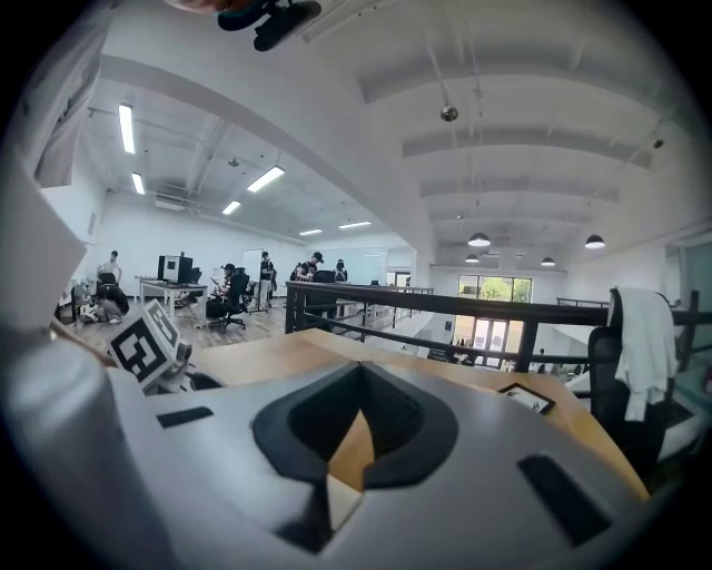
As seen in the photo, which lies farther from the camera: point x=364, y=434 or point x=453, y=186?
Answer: point x=453, y=186
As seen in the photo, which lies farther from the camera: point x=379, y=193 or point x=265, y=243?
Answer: point x=265, y=243
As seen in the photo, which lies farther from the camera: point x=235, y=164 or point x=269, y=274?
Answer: point x=269, y=274
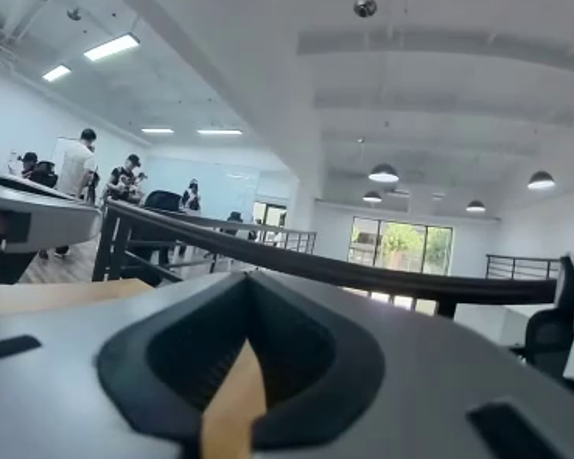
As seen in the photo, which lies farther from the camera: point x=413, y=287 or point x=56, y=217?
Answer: point x=413, y=287
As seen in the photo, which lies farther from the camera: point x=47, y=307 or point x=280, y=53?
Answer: point x=280, y=53
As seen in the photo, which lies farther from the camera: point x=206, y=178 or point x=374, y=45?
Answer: point x=206, y=178
